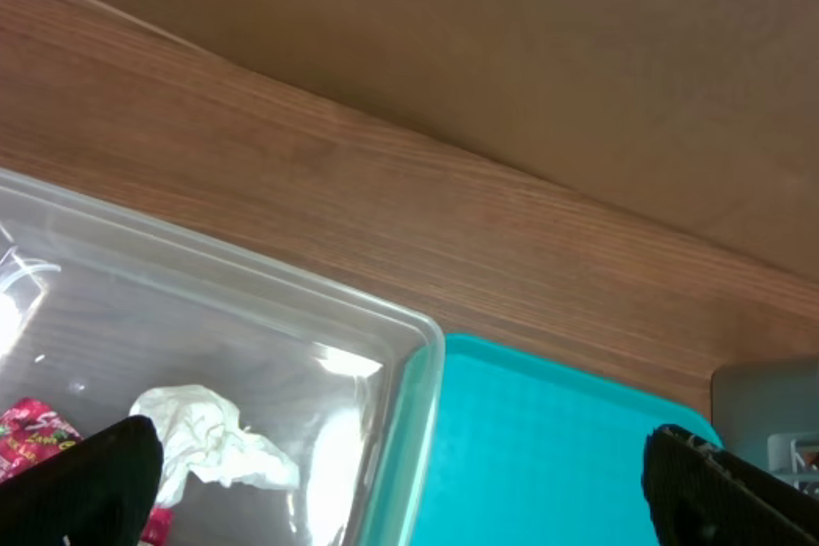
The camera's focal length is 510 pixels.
To grab the large teal tray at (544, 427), do I steer left or right? Answer: Right
Estimate the left/right move needed to align the gripper with the white tissue. Report lengths in centimeters. Answer: Left: 11.1 centimeters
How far forward is the large teal tray, measured from the fingertips along where the gripper points (centimeters)? Answer: 25.3 centimeters
The candy wrapper at (33, 435), left of the hand or right of it? Answer: Left
Estimate how much forward motion is left before the fingertips draw level with the candy wrapper at (33, 435). Report lengths in centimeters. Answer: 15.7 centimeters
Identify whether the end effector should move up or down in the wrist image to point at the white tissue. Answer: Down
What advance is still needed to bring the fingertips level with the white tissue (centimeters)? Answer: 16.3 centimeters
